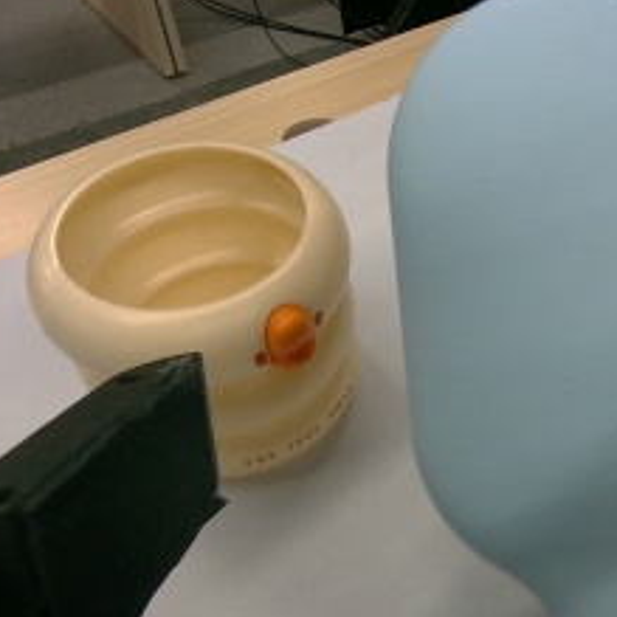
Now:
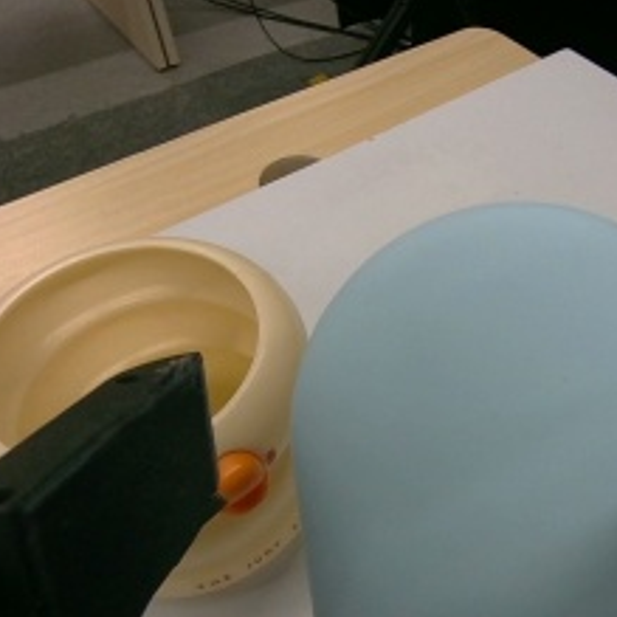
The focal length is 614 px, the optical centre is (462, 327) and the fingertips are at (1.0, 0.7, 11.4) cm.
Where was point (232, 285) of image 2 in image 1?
[279, 189]
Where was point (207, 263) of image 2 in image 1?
[256, 163]
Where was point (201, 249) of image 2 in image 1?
[248, 149]
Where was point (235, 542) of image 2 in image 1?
[282, 410]
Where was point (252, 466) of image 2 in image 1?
[303, 320]
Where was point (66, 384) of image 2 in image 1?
[124, 282]
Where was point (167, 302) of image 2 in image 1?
[213, 212]
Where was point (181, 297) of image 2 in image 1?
[228, 205]
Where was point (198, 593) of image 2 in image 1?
[245, 472]
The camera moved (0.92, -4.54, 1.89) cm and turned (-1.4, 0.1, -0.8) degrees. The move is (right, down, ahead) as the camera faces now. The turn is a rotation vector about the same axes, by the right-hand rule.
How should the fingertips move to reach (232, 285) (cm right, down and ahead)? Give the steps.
In image 1: (279, 189)
Lens distortion: small
Corrected for the turn = (279, 189) rotated by (1.4, -0.1, 0.8) degrees = (279, 171)
Shift in y = 171 - 285 = -114 px
Pixels from centre = 171 - 327 = -156 px
Depth = (focal length * move down - pixels from centre * move ahead) / shift = (614 * (-4.54) - (-156) * 1.89) / (-114) = (-2787.56 - (-294.84)) / (-114) = -2492.72 / (-114) = 21.9 cm
Right of the camera = (x - centre x) * depth / focal length = (232 - 462) * 21.9 / 614 = -8.2 cm
Down from the camera = (y - centre y) * depth / focal length = (285 - 327) * 21.9 / 614 = -1.5 cm
Offset = (right, down, depth) - fingertips = (-8.2, -1.5, 21.9) - (1.0, 0.7, 11.4) = (-9.2, -2.2, 10.5) cm
If I closed now, would that point be between the fingertips? no
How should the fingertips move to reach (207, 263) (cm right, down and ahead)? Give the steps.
In image 1: (256, 163)
Lens distortion: small
Corrected for the turn = (256, 163) rotated by (1.4, -0.1, 0.8) degrees = (256, 144)
Shift in y = 144 - 263 = -119 px
Pixels from centre = 144 - 327 = -183 px
Depth = (focal length * move down - pixels from centre * move ahead) / shift = (614 * (-4.54) - (-183) * 1.89) / (-119) = (-2787.56 - (-345.87)) / (-119) = -2441.69 / (-119) = 20.5 cm
Right of the camera = (x - centre x) * depth / focal length = (207 - 462) * 20.5 / 614 = -8.5 cm
Down from the camera = (y - centre y) * depth / focal length = (263 - 327) * 20.5 / 614 = -2.1 cm
Offset = (right, down, depth) - fingertips = (-8.5, -2.1, 20.5) - (1.0, 0.7, 11.4) = (-9.5, -2.8, 9.1) cm
If I closed now, would that point be between the fingertips? no
